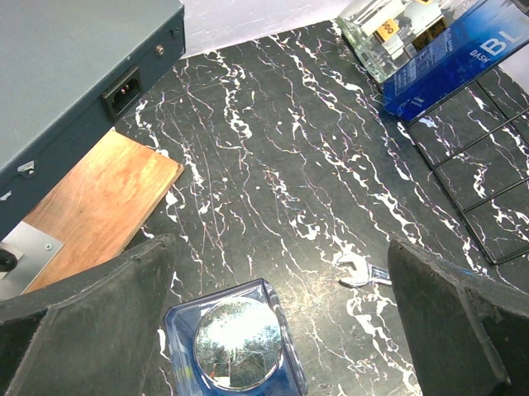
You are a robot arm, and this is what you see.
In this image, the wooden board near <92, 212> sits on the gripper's left.
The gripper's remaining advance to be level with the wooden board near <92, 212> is 0.201 meters.
